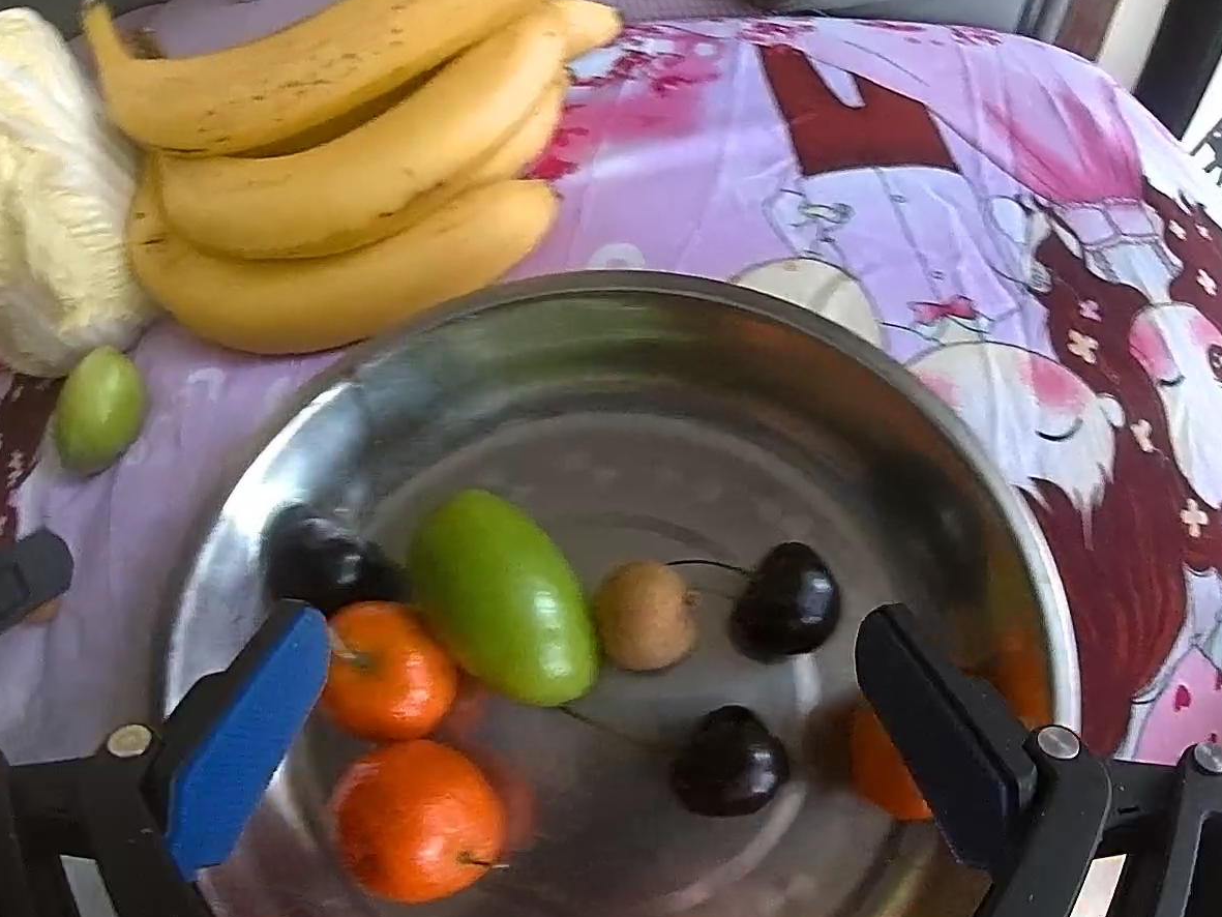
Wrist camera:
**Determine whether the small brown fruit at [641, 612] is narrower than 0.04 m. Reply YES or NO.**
YES

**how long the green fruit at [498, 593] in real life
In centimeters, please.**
5.6 cm

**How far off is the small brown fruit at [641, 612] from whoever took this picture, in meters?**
0.142 m

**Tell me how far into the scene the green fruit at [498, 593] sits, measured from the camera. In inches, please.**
5.4 in

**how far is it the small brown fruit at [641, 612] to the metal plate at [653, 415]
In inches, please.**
2.5 in

